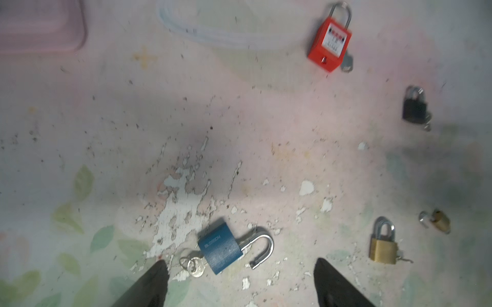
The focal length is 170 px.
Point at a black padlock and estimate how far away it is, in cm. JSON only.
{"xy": [416, 114], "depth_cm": 24.8}
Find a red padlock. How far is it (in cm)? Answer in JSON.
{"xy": [332, 39], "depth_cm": 21.3}
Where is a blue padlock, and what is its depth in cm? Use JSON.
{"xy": [221, 250], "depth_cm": 17.7}
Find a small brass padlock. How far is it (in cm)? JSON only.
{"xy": [383, 250], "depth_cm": 22.5}
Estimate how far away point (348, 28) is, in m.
0.245
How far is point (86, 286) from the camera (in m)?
0.164
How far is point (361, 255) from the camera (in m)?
0.228
